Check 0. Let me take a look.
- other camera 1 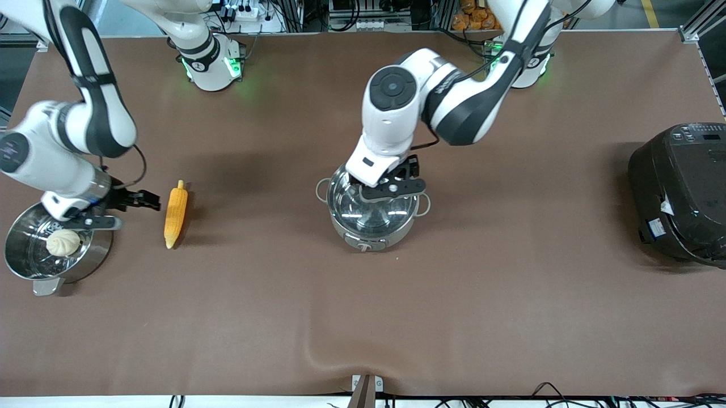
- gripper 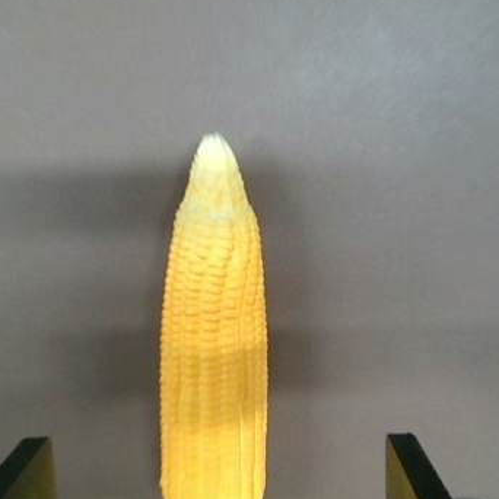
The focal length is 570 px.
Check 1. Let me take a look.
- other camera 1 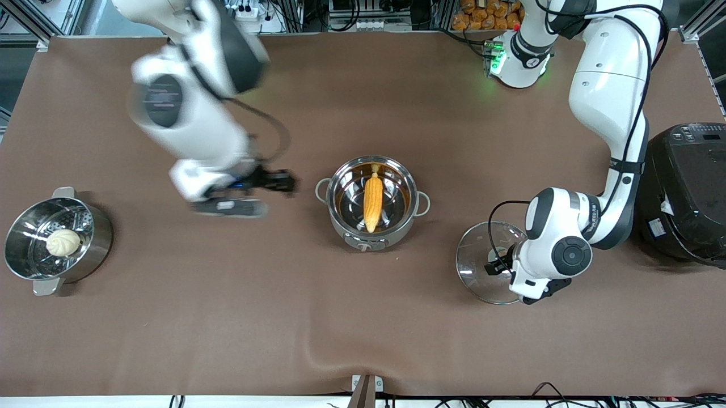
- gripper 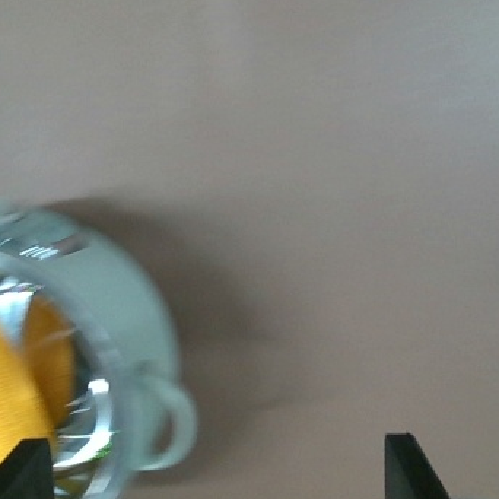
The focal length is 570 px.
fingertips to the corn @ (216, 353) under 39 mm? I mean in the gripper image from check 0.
no
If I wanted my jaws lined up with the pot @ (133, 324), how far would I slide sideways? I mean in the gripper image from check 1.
77 mm to the left
